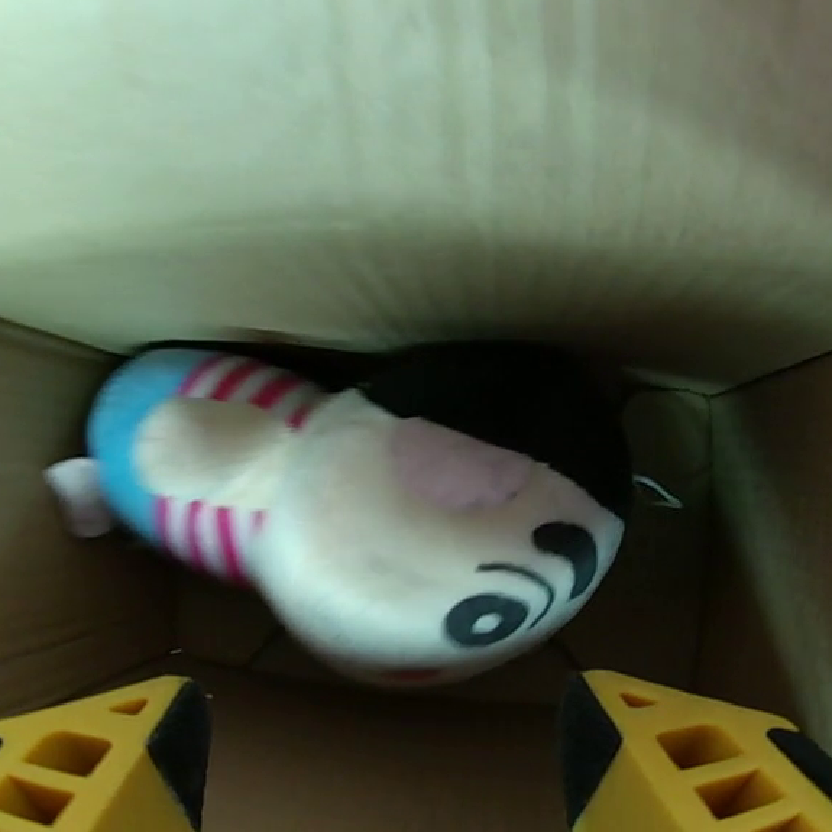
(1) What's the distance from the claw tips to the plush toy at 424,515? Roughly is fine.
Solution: 2 inches
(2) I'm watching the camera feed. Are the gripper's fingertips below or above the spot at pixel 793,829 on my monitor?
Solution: above
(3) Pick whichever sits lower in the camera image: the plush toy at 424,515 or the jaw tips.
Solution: the jaw tips
